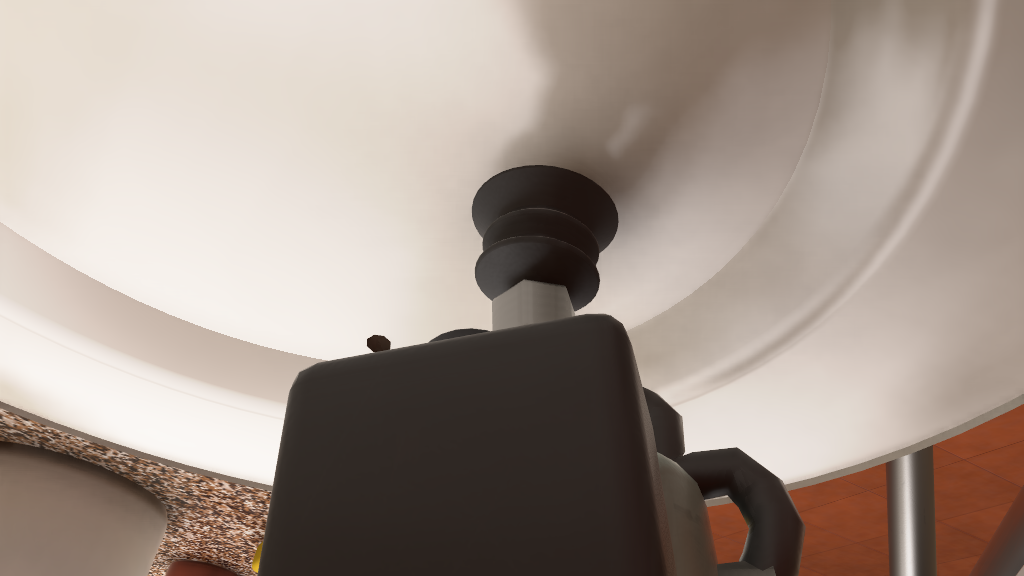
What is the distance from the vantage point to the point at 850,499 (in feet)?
8.605

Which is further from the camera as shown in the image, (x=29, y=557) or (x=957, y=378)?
(x=29, y=557)

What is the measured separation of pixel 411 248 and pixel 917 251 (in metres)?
0.083

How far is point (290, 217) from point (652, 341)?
0.072 metres

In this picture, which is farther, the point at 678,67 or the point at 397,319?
the point at 397,319

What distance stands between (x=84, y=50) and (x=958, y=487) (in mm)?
2830

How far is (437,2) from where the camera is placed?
102 millimetres

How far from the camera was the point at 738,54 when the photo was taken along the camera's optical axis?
0.102 m

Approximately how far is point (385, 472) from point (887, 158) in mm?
80

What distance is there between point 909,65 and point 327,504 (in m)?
0.082

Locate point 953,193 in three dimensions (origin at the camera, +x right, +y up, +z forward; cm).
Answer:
(5.8, 1.2, 10.3)

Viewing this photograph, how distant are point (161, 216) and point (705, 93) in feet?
0.330

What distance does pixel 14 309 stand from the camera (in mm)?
162

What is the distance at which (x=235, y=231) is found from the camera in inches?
5.75

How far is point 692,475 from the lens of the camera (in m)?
0.095

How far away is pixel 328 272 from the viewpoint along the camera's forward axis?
0.153 m

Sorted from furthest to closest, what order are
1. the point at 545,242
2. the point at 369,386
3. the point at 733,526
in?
the point at 733,526, the point at 545,242, the point at 369,386

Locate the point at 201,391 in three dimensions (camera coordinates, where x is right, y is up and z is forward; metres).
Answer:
(-0.072, -0.024, 0.181)

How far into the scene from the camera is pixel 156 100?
12.2 cm

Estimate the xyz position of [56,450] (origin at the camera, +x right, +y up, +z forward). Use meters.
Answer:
(-0.379, -0.135, 0.648)

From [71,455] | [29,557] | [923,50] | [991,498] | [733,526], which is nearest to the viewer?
[923,50]

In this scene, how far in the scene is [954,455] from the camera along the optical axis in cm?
228.9

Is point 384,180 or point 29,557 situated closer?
point 384,180
